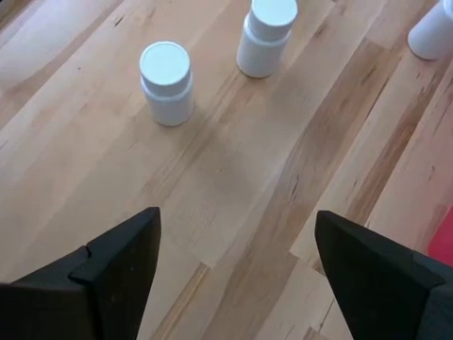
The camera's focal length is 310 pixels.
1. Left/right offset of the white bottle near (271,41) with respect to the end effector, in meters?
0.034 m right
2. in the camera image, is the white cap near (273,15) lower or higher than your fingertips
higher
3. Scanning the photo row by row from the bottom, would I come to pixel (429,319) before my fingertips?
yes
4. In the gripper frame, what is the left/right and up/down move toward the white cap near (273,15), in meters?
0.033 m right; 0.089 m up
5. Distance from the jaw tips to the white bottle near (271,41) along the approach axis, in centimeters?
roughly 16.8 cm
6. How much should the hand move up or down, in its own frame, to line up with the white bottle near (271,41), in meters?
0.071 m up
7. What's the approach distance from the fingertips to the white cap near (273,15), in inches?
roughly 6.2 in
